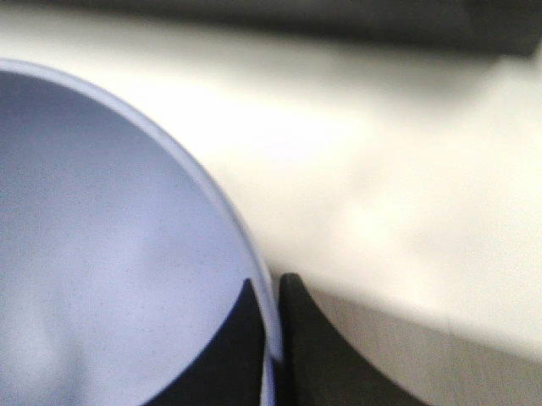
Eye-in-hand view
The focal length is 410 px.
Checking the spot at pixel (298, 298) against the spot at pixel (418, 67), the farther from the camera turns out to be the spot at pixel (418, 67).
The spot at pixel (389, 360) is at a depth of 0.40 m.
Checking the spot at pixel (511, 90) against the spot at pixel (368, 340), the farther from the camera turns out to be the spot at pixel (368, 340).
